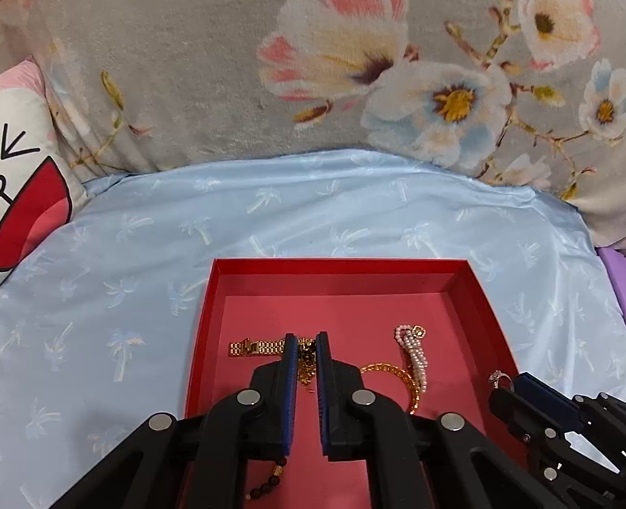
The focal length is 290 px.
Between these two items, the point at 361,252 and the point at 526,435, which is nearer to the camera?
the point at 526,435

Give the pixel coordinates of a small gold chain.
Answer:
(304, 365)

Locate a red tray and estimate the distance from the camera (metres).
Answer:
(339, 271), 0.260 metres

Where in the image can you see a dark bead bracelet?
(266, 485)

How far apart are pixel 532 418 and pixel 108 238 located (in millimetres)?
435

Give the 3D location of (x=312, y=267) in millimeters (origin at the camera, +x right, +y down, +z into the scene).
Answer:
(0, 11, 255)

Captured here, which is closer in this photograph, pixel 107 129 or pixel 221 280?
pixel 221 280

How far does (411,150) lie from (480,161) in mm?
129

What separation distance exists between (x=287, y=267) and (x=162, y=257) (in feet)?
0.498

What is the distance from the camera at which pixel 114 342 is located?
21.7 centimetres

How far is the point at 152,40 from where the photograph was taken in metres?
0.247

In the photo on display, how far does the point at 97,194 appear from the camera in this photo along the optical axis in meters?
0.368

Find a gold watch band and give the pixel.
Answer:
(256,347)

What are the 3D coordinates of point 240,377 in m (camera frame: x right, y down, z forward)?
(-0.057, 0.098, 0.211)

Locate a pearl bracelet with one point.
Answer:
(411, 346)

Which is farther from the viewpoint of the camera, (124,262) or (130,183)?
(130,183)

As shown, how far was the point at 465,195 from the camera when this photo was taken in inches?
15.40

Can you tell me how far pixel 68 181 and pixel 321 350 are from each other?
18.37 inches

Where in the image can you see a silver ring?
[497, 377]

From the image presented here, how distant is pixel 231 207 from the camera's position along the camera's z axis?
34.7 centimetres

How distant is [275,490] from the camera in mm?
149

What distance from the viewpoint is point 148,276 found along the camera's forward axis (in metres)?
0.276

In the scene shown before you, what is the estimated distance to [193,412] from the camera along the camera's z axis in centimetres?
15.4
